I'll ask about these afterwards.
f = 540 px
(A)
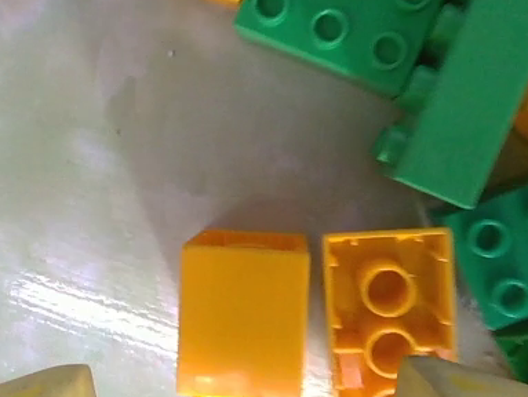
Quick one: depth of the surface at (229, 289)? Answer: Close to 0.132 m.
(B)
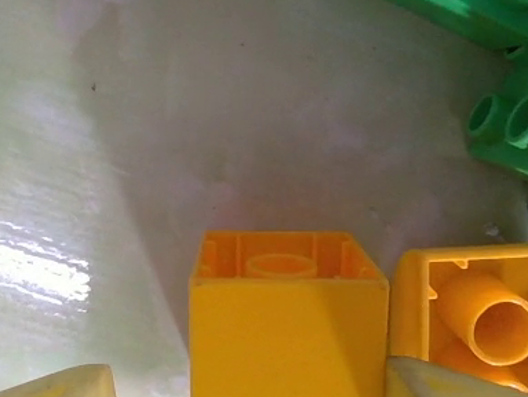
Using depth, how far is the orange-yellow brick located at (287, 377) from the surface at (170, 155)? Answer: My estimate is 0.050 m.
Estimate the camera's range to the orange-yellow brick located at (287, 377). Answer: 0.089 m.
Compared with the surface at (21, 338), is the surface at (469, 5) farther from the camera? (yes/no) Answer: no
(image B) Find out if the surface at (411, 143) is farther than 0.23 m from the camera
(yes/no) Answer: no
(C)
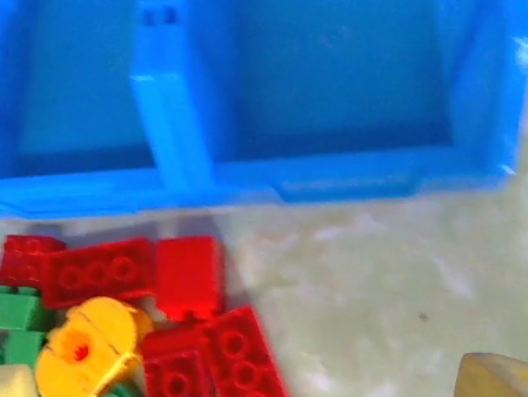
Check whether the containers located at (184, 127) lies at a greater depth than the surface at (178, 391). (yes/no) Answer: no
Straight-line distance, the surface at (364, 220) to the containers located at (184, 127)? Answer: It's about 0.123 m.
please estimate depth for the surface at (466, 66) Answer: Roughly 0.273 m from the viewpoint.
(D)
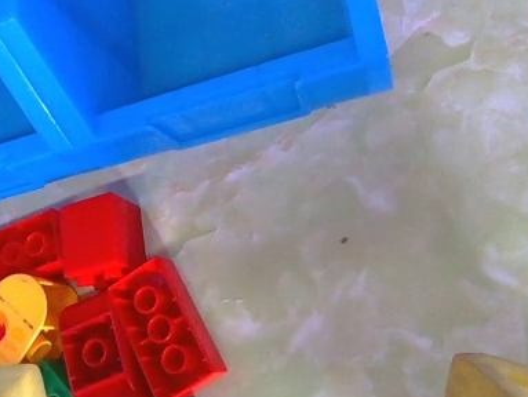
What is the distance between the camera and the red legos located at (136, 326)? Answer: Approximately 0.265 m.
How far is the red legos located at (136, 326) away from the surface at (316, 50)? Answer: approx 0.157 m
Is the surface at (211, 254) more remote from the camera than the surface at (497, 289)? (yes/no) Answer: yes
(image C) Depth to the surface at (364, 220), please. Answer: I'd say 0.309 m.
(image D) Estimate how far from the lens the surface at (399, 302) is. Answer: 0.252 m from the camera.
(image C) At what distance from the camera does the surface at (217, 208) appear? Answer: Roughly 0.325 m.
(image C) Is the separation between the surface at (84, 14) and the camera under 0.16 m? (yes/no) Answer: no
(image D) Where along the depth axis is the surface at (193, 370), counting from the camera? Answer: The depth is 0.250 m.
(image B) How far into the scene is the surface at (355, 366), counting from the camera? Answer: 0.090 m.
